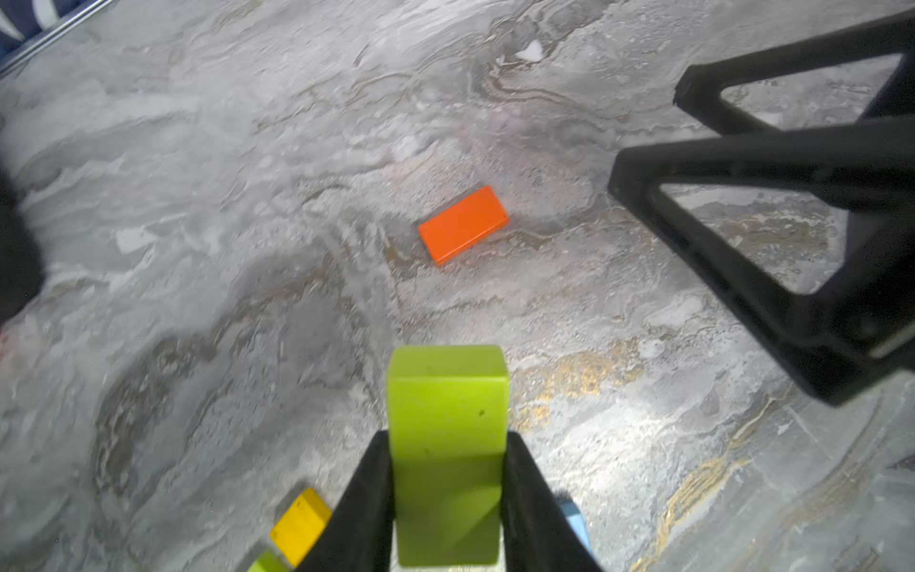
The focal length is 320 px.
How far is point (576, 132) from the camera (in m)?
0.243
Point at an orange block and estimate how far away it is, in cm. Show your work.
Location: (463, 223)
Endpoints: (426, 247), (500, 202)
Span in pixels = √((500 - 426)² + (247 - 202)²) = 87 px
True span ≈ 6.0 cm
Distance from the camera = focal length × true span / span in pixels = 320 × 6.0 / 87 = 22.1 cm
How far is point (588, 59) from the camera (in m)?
0.254
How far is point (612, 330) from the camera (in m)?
0.217
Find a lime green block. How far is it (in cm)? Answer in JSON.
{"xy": [448, 446], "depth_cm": 7.9}
